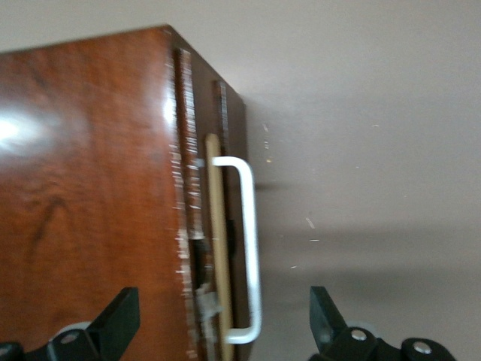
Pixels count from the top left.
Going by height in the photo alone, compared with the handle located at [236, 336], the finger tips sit higher.
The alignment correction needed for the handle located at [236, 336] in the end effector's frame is 0.5 centimeters to the right and 7.5 centimeters down.
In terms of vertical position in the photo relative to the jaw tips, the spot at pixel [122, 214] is further up.
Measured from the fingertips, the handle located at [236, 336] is 10.8 centimeters away.
